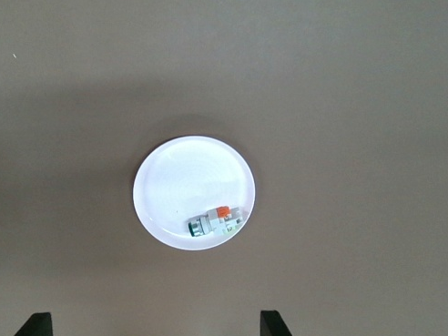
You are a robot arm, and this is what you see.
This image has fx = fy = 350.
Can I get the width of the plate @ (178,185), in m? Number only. 0.187
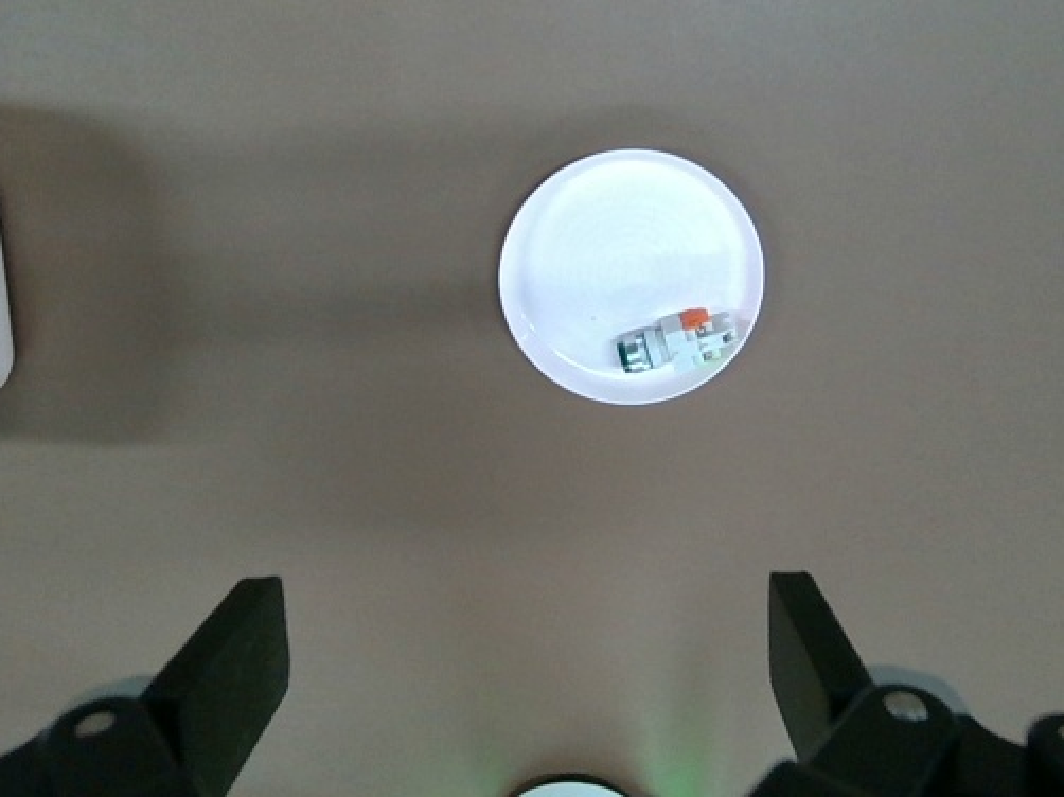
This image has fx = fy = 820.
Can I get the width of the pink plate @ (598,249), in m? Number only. 0.187
